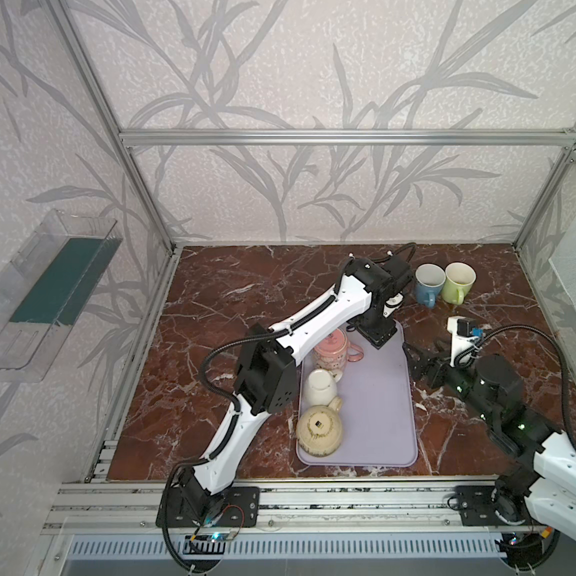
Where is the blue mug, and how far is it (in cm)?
(430, 276), 102.7 cm
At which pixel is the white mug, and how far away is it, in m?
(320, 389), 0.818 m
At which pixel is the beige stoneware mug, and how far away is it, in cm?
(320, 428), 77.0 cm
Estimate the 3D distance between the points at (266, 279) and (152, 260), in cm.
38.5
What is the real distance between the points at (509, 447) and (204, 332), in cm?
78.1
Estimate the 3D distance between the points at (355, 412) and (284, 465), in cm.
19.7
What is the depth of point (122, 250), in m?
1.02
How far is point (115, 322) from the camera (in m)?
0.99
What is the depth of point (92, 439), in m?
0.89
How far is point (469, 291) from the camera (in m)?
1.04
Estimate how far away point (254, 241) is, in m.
1.28
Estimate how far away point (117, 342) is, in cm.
100.5
